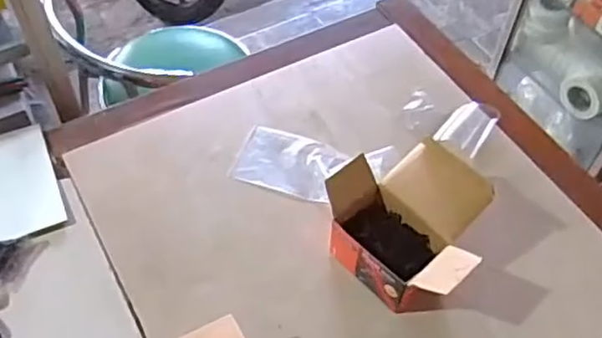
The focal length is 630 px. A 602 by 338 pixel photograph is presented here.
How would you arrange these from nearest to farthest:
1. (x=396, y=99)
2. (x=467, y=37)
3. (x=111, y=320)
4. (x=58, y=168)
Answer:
(x=111, y=320) < (x=58, y=168) < (x=396, y=99) < (x=467, y=37)

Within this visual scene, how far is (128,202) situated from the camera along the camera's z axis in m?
0.882

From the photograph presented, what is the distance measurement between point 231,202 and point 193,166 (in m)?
0.082

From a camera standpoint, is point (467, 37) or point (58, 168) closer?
point (58, 168)

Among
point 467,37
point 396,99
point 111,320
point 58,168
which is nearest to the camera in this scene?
point 111,320

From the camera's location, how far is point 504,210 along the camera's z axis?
849 mm

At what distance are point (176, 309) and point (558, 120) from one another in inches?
45.84

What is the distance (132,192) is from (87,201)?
6.1cm

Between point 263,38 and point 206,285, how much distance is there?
1.440 metres

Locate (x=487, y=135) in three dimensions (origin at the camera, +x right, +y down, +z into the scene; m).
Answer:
(0.282, -0.051, 0.956)

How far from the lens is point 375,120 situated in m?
1.004

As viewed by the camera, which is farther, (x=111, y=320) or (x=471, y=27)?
(x=471, y=27)

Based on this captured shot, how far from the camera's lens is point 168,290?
82.2 cm

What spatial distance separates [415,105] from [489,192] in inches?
11.02

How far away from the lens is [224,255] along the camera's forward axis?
2.814 feet

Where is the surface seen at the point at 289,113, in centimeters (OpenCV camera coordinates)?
(-1.8, -8.9, 101.5)

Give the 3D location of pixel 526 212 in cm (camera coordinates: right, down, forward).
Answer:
(30.5, 6.0, 86.0)

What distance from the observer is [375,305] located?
803 mm

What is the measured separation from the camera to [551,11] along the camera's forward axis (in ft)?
4.810

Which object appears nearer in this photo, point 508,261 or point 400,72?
point 508,261

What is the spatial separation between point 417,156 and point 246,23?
1.585 m

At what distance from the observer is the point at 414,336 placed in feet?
2.572

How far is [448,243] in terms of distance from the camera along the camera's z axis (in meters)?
0.769
